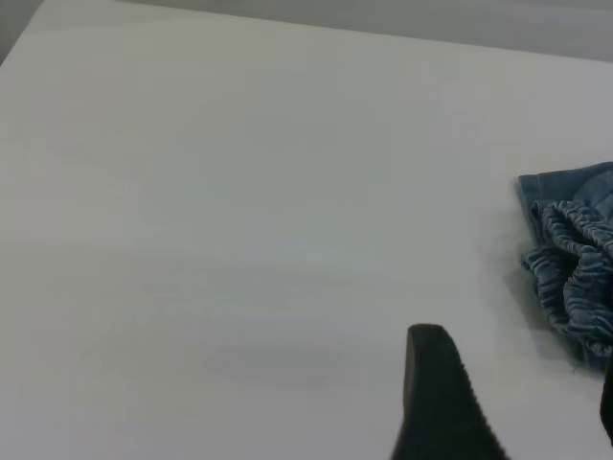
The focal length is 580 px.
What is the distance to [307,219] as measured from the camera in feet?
1.773

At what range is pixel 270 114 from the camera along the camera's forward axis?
0.620 meters

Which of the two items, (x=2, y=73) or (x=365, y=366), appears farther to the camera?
(x=2, y=73)

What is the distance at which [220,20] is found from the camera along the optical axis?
710 millimetres

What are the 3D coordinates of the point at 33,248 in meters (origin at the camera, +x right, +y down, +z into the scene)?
(-0.235, 0.010, 0.498)

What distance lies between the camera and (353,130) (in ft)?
2.023

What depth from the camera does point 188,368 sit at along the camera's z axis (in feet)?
1.465

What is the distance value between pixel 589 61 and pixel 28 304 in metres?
0.678

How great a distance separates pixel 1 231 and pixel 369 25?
48.8 cm

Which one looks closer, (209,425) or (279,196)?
(209,425)

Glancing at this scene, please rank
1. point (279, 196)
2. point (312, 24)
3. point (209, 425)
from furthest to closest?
point (312, 24), point (279, 196), point (209, 425)

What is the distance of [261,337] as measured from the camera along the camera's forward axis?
0.466 metres

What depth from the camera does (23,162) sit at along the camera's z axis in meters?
0.553

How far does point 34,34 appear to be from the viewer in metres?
0.665

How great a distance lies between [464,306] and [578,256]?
0.099 meters

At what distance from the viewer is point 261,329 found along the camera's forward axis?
0.471 meters

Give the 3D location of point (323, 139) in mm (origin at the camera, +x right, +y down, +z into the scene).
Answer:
(11, -101, 604)

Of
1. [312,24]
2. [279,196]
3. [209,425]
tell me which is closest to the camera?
[209,425]

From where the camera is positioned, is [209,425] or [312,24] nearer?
[209,425]

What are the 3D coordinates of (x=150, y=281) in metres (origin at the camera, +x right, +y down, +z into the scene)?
(-0.134, 0.037, 0.488)

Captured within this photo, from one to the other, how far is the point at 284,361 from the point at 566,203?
0.923 feet

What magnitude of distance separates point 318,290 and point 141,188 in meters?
0.194

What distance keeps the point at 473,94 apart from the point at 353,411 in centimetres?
40.2
